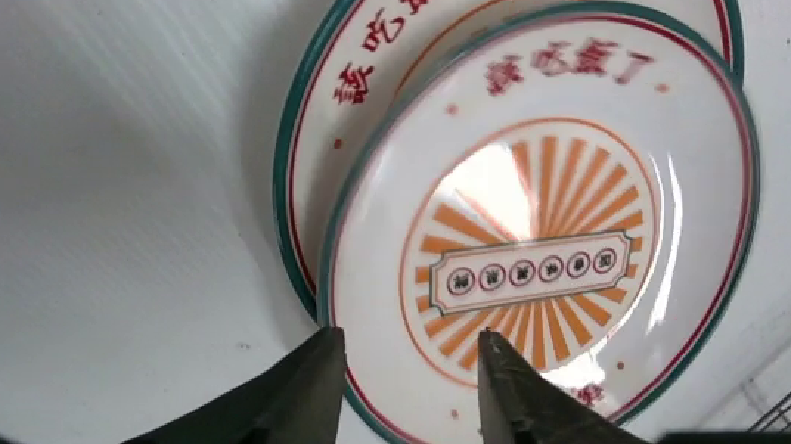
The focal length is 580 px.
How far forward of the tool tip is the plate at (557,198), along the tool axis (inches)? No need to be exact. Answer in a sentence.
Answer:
The forward distance from the fingertips along the gripper's pointing direction to the plate at (557,198) is 4 in.
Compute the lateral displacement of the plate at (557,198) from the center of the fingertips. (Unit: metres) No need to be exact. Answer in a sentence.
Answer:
The TCP must translate sideways to align with the plate at (557,198), by 0.06 m to the right.
